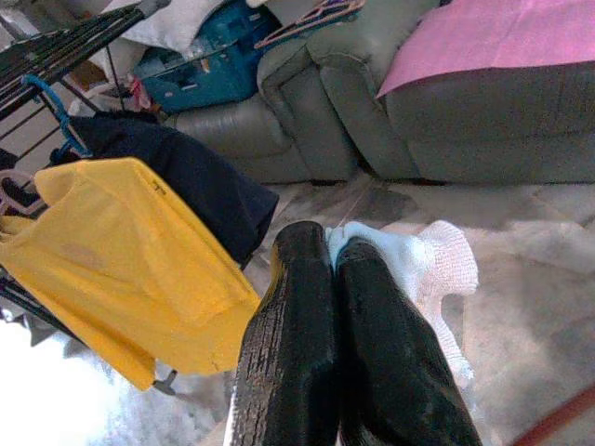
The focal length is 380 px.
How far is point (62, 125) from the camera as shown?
0.580 m

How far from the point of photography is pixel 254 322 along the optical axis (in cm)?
6.9

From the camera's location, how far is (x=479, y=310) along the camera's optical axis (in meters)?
0.881

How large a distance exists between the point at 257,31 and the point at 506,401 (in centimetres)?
122.2

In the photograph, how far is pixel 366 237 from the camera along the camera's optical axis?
99mm

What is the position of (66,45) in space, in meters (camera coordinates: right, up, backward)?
(-0.421, 0.319, -0.669)

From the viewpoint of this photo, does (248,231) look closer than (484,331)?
Yes

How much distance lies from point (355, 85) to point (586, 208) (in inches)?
26.59

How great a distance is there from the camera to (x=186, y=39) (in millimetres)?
1102

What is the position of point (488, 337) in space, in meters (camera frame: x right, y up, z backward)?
(0.424, -0.259, -0.832)

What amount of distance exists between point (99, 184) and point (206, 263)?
0.622 feet

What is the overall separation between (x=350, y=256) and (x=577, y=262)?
1.015m

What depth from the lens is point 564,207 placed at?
96.5 centimetres

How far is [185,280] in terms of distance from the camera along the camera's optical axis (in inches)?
23.23

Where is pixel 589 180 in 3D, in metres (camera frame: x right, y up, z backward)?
(0.738, 0.106, -0.939)

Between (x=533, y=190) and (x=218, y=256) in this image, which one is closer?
(x=218, y=256)

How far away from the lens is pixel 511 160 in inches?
38.25

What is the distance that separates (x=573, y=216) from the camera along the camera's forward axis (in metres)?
0.941

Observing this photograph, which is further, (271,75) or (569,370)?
(271,75)

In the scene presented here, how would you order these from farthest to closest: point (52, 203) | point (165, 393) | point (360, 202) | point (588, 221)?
point (360, 202) → point (165, 393) → point (588, 221) → point (52, 203)

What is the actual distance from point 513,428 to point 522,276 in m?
0.351

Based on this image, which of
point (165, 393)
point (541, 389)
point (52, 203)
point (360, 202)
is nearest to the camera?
point (52, 203)

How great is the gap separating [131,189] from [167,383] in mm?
783
